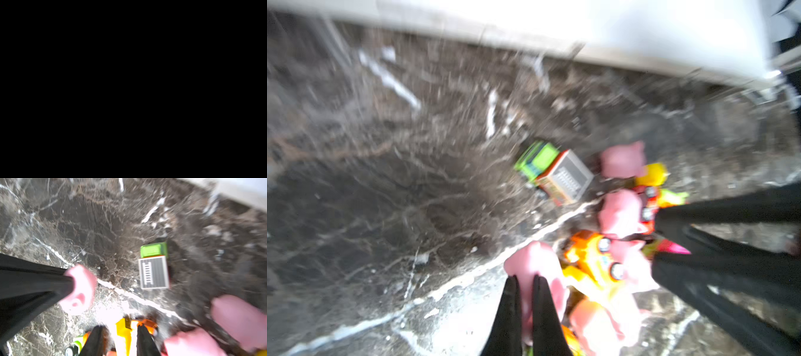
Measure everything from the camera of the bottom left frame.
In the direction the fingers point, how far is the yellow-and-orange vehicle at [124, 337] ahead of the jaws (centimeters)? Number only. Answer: 3.8
